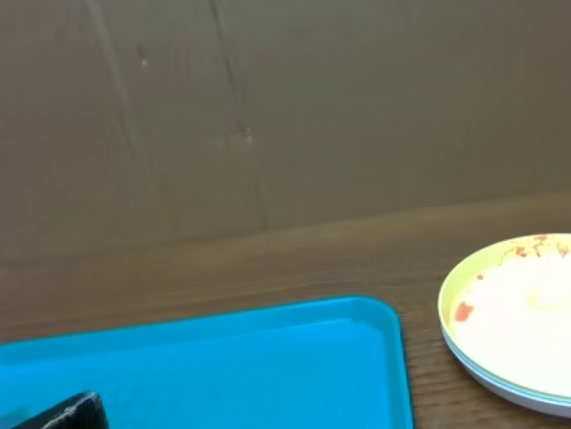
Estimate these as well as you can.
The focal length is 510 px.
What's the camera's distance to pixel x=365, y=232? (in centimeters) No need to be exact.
58 cm

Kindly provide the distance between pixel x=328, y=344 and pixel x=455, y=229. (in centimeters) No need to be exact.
22 cm

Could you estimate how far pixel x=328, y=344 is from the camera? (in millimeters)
403 mm

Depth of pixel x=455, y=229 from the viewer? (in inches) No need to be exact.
21 in

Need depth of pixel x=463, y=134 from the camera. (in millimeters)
563 mm

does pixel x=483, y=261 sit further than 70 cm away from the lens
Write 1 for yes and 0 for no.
0

